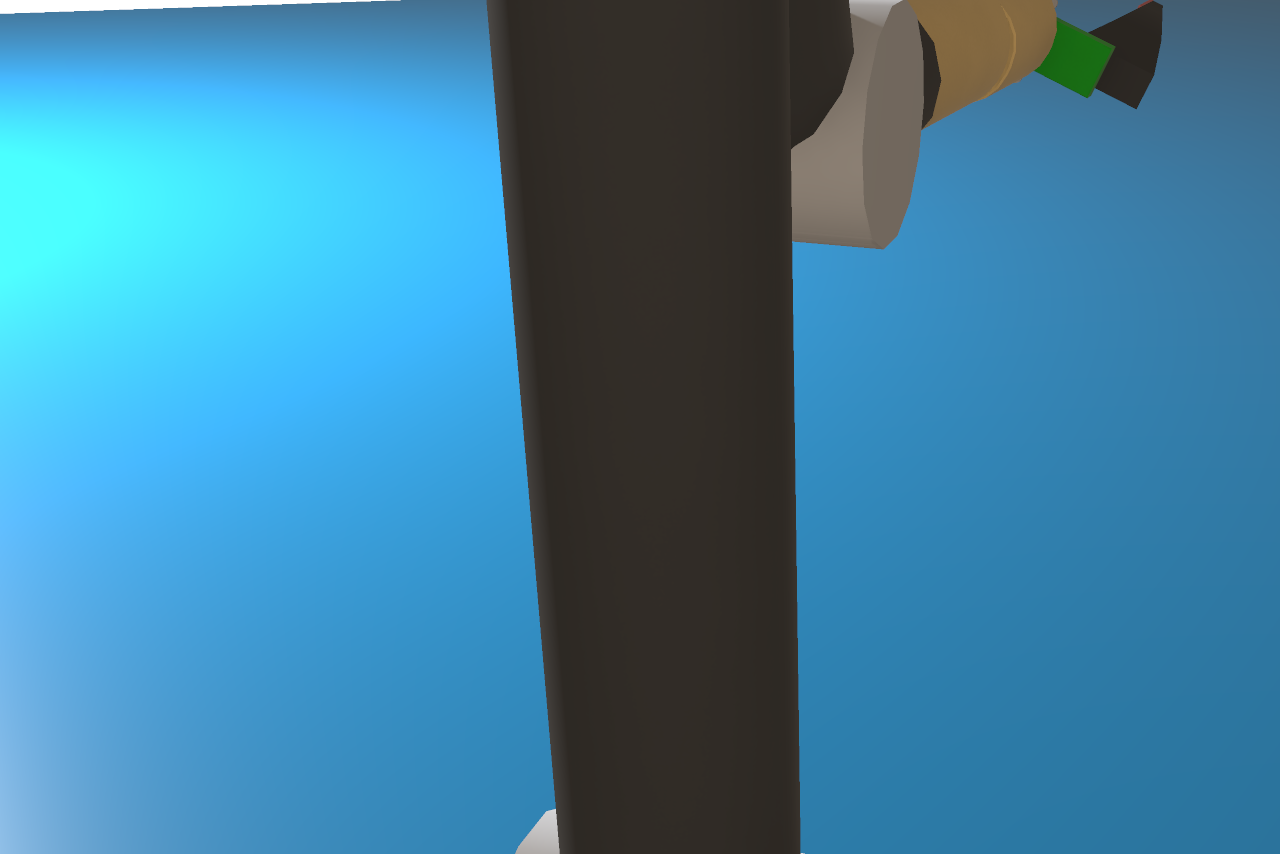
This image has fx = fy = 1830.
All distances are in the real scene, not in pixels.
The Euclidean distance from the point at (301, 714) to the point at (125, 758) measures 7.3 centimeters.
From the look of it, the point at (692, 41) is 29.1 centimeters from the camera.
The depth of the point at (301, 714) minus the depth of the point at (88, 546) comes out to -16.3 centimeters.
